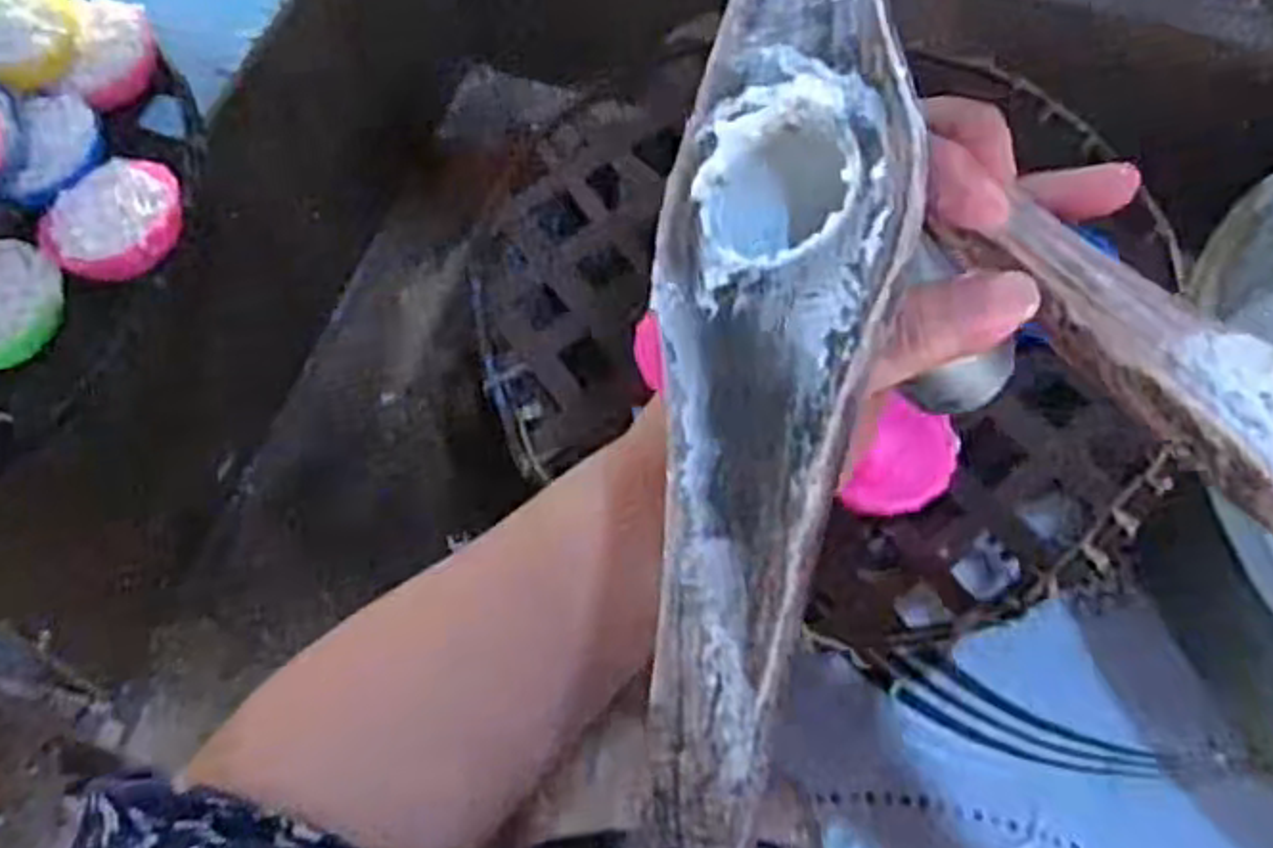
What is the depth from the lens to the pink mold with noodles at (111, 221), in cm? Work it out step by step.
Edges: (40, 221), (184, 220)
Physical size across the line of sight ≈ 6.5 cm
Apparent size = sqrt((184 - 40)^2 + (221 - 220)^2) = 144 px
Focal length ≈ 1130 px
Distance from the camera = focal length * physical size / apparent size = 1130 * 6.5 / 144 = 51.0 cm
